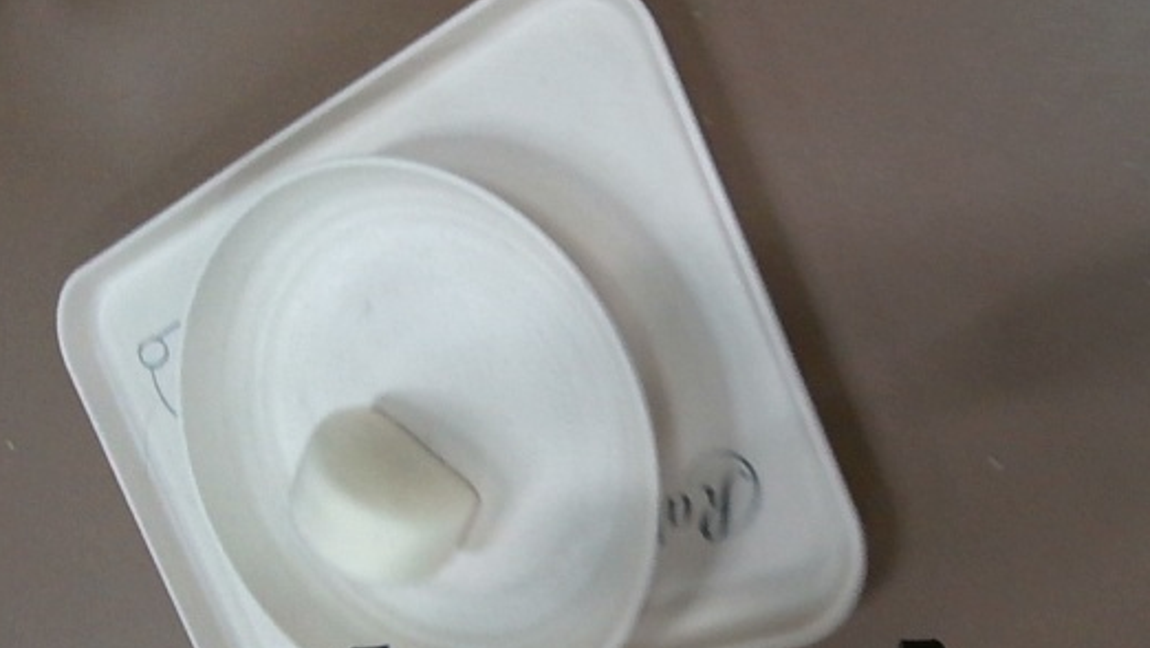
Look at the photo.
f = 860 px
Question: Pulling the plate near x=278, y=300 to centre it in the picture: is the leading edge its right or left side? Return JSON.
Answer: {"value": "right"}

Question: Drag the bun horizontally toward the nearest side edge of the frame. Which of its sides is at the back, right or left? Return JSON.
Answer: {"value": "right"}

